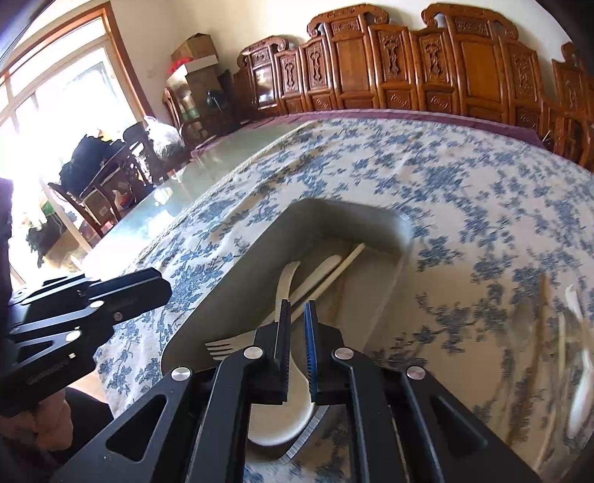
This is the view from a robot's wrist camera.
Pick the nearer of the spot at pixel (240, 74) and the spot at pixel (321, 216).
Looks like the spot at pixel (321, 216).

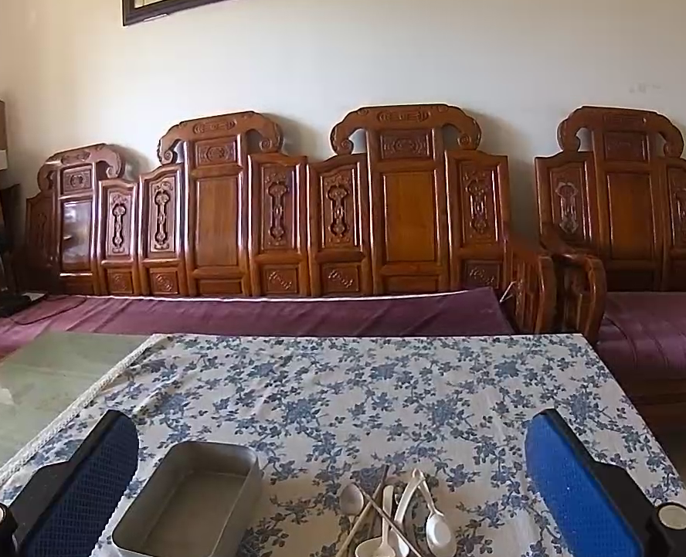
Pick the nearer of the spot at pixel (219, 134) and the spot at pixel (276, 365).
Looks like the spot at pixel (276, 365).

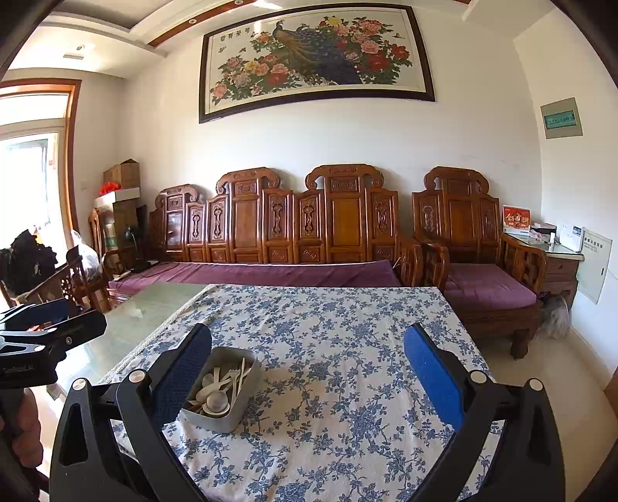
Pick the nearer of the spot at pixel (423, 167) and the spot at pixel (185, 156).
Looks like the spot at pixel (423, 167).

